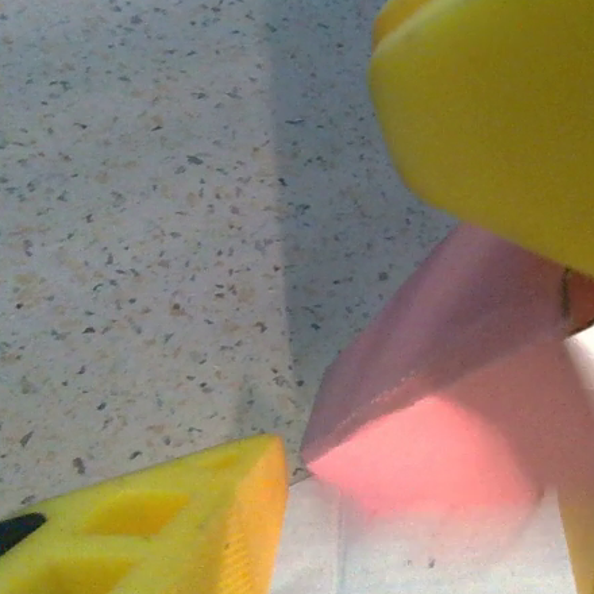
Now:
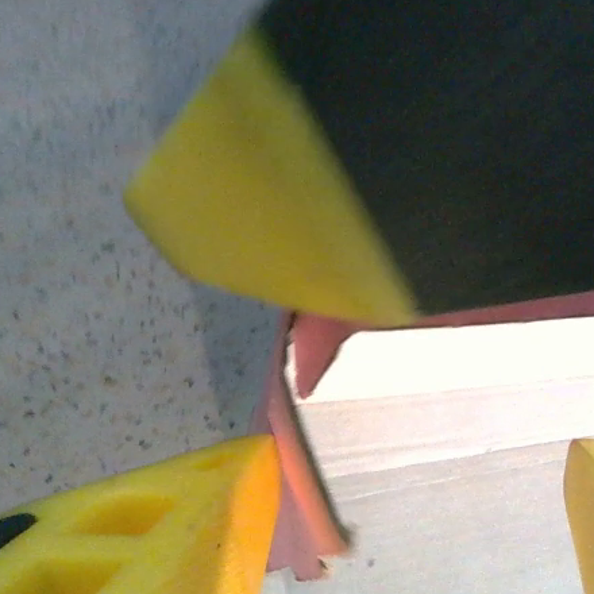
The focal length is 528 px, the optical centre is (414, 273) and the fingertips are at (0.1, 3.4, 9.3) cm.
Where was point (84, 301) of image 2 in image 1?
[162, 215]
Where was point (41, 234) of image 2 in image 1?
[127, 131]
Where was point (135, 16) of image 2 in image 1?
out of view
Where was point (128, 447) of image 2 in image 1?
[189, 387]
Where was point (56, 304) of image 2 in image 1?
[133, 215]
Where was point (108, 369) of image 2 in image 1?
[176, 296]
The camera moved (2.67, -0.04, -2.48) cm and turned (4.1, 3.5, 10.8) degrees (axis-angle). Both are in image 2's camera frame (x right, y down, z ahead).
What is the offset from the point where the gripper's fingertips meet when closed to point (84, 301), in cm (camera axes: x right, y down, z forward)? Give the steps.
Match in image 1: (162, 215)
Lens distortion: small, but the parallax is too slight for a reliable depth
Estimated depth: about 18.4 cm
Right of the camera: about -11.7 cm
Down from the camera: about 1.0 cm
Offset = (right, down, depth) - fingertips = (-11.7, 1.0, 18.4) - (0.1, 3.4, 9.3) = (-11.8, -2.4, 9.1) cm
Between the fingers? no
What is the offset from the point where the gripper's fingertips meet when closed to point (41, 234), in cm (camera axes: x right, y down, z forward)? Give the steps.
Match in image 1: (127, 131)
Lens distortion: too large to triangulate
Estimated depth: about 18.9 cm
Right of the camera: about -13.6 cm
Down from the camera: about -1.4 cm
Offset = (right, down, depth) - fingertips = (-13.6, -1.4, 18.9) - (0.1, 3.4, 9.3) = (-13.7, -4.8, 9.6) cm
Between the fingers? no
